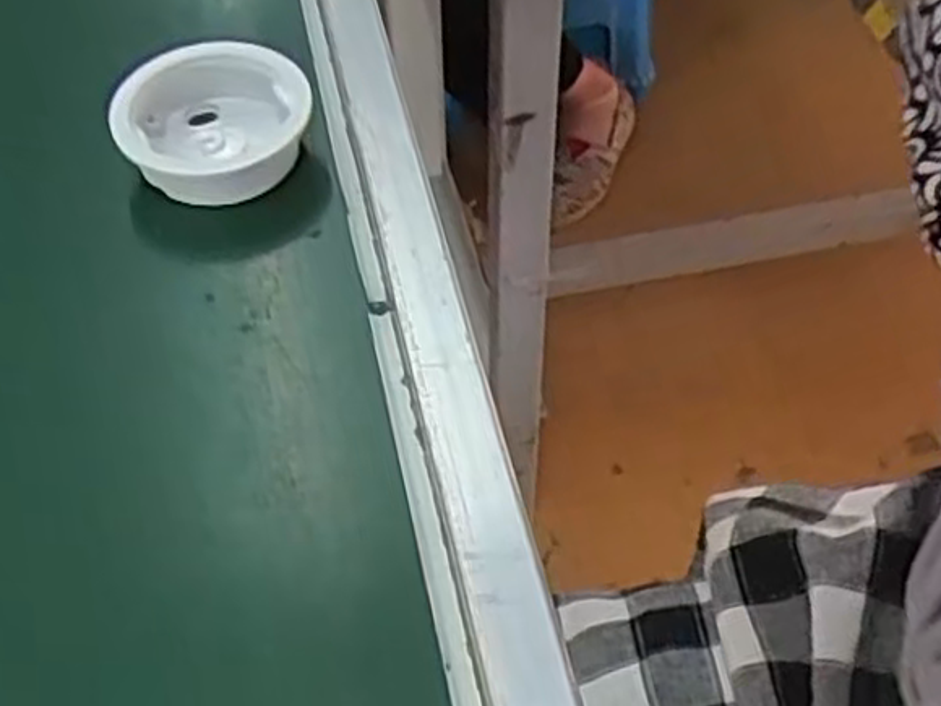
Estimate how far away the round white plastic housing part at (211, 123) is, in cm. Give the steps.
Endpoints: (107, 117), (311, 117)
Actual span ≈ 7.5 cm
Span in the image = 311 − 107 = 204 px
Focal length ≈ 1120 px
Depth = focal length × actual span ÷ span in the image = 1120 × 7.5 ÷ 204 = 41.2 cm
